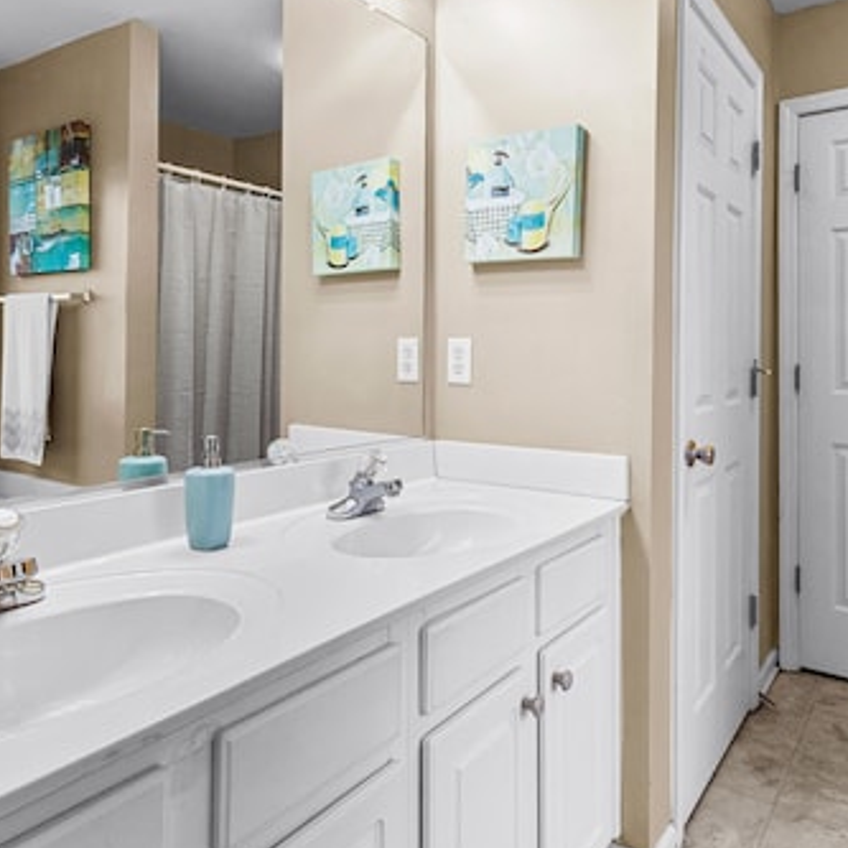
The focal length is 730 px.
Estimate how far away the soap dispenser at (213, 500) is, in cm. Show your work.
Opposite edges: (209, 434), (209, 552)
True size: about 20.1 cm
Apparent size = 552 - 434 = 118 px
Distance from the camera = focal length * true size / apparent size = 730 * 20.1 / 118 = 124.3 cm
